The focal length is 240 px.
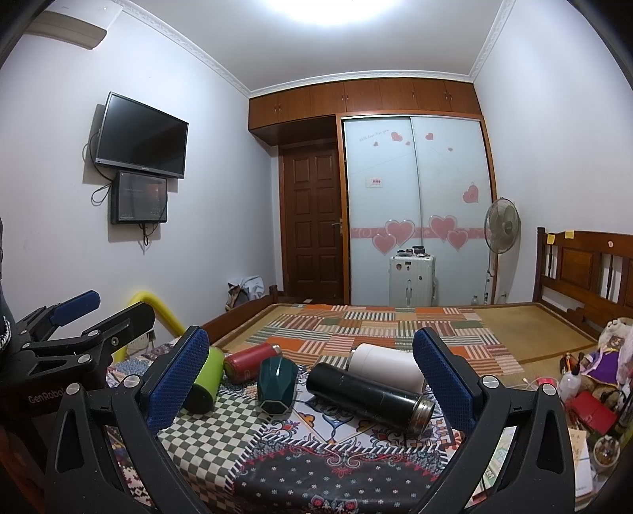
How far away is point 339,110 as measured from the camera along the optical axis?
213.5cm

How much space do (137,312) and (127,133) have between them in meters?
1.397

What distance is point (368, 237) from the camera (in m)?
2.290

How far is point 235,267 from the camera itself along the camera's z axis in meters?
2.270

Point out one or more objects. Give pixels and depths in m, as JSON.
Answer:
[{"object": "white tumbler", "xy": [385, 365], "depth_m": 0.354}, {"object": "red bottle", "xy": [249, 362], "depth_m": 0.434}, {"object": "black flask", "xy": [367, 395], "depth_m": 0.302}, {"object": "lime-green tumbler", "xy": [206, 379], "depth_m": 0.344}, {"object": "dark green faceted cup", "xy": [276, 383], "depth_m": 0.342}]

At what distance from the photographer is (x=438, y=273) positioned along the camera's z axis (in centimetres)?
211.8

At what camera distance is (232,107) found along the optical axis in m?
2.025

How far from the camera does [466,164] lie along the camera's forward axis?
1.914 metres

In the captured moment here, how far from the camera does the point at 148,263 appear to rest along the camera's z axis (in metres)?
1.244

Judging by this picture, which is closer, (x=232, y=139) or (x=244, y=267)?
(x=232, y=139)

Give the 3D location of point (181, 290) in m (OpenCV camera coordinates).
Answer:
(-0.904, 0.215, 1.536)

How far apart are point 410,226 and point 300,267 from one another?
1497mm

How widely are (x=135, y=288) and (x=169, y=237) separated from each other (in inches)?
16.89

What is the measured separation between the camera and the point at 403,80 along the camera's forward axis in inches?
75.21

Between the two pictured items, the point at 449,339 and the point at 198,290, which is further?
the point at 198,290

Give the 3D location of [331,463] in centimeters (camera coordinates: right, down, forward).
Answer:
(2.7, 25.3, 22.3)

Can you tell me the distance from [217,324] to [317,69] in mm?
2477
